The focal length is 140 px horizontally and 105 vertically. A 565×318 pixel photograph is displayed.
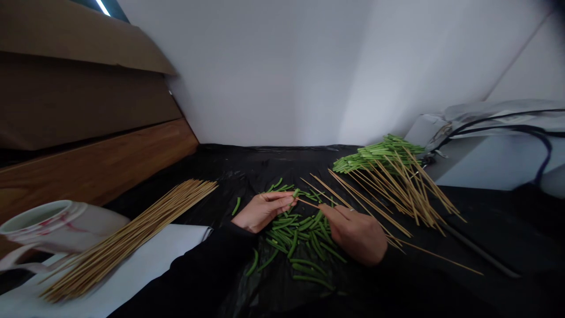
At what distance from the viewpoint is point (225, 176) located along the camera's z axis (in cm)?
46.9

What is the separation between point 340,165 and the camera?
0.480 m

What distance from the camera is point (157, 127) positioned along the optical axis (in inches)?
18.28

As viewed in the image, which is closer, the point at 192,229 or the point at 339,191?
the point at 192,229

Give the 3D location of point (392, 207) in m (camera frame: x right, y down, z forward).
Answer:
(0.259, 0.152, 0.340)

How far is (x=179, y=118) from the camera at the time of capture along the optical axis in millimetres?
547

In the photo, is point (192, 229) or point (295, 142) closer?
point (192, 229)

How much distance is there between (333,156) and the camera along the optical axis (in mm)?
600

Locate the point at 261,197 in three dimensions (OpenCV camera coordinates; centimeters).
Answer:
(-5.5, 10.2, 28.7)

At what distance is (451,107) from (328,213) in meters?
0.558

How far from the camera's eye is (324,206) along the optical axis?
25.9cm

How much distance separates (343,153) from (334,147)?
0.185 ft

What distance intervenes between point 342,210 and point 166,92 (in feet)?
2.388

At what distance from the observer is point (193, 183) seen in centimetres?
43.2

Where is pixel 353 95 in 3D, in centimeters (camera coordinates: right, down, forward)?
(24.6, -32.4, 51.3)

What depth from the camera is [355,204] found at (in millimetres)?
355

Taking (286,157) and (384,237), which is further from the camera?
(286,157)

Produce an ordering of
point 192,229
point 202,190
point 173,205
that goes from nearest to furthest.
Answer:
point 192,229 → point 173,205 → point 202,190

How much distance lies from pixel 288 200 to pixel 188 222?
0.247m

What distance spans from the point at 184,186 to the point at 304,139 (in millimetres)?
522

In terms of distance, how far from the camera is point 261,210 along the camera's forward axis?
9.86 inches

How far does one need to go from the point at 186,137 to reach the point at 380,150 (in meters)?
0.749

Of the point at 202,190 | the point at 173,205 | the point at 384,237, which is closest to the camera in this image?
the point at 384,237
